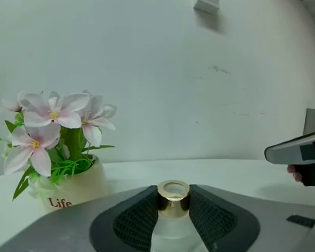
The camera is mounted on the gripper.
I need the actual distance from pixel (185, 154) to pixel (270, 179), not the on-screen one. Measure in inches. Tell me briefly.
Answer:
Pixel (185, 154) and pixel (270, 179) sit about 11.0 in from each other.
What's the z-distance of pixel (185, 154) from the camera in inches? Tell me briefly.
Answer:
Looking through the camera, pixel (185, 154) is about 14.1 in away.
Can you estimate how far pixel (165, 195) is from pixel (236, 97) in inches? Tell me briefly.
Answer:
From pixel (236, 97) to pixel (165, 195) it is 16.5 in.
